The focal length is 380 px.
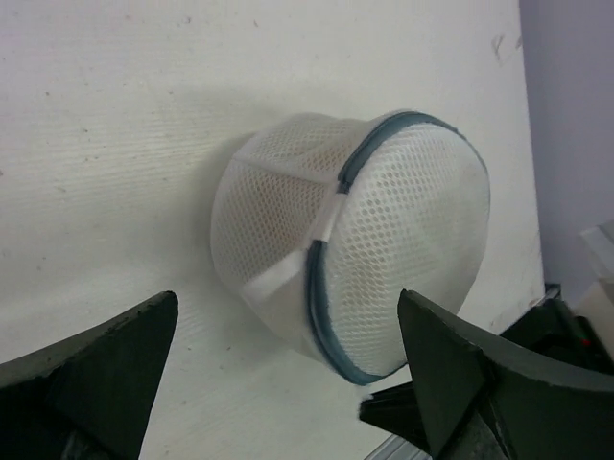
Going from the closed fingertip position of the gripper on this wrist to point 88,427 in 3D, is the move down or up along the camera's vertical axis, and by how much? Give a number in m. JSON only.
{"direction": "down", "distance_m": 0.020}

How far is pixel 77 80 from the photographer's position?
0.232m

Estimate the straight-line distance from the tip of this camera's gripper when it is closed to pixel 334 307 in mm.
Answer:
46

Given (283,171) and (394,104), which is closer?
(283,171)

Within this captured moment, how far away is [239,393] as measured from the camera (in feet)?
1.005

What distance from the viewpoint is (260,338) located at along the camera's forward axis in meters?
0.318

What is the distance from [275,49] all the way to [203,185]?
0.138m

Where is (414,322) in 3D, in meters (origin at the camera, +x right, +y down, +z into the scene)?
(0.035, 0.030, 0.127)

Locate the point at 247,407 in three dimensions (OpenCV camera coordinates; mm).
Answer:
(-55, 146, 311)

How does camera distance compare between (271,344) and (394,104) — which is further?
(394,104)

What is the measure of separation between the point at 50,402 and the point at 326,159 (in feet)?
0.514

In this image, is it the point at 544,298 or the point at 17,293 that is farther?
the point at 544,298

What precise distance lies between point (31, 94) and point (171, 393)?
0.216 metres

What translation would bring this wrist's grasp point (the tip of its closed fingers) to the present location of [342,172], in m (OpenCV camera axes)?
(0.023, -0.054, 0.035)

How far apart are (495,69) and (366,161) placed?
497mm

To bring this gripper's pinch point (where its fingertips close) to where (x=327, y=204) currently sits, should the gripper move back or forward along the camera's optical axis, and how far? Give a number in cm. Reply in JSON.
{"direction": "forward", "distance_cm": 3.5}

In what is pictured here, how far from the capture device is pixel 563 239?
2.262 feet

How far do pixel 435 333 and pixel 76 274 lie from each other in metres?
0.224

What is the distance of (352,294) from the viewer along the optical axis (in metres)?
0.191

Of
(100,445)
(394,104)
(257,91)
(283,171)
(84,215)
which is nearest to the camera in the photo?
(100,445)

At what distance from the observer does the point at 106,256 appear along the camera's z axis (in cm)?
24.5

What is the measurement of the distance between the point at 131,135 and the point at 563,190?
710 millimetres

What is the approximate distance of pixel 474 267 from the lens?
0.841ft

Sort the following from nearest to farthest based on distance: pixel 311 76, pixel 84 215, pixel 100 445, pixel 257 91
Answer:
pixel 100 445, pixel 84 215, pixel 257 91, pixel 311 76

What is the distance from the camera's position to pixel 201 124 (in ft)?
0.928

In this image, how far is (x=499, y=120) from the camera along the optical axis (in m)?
0.569

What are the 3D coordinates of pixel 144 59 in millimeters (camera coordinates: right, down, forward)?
(-117, -120, 257)
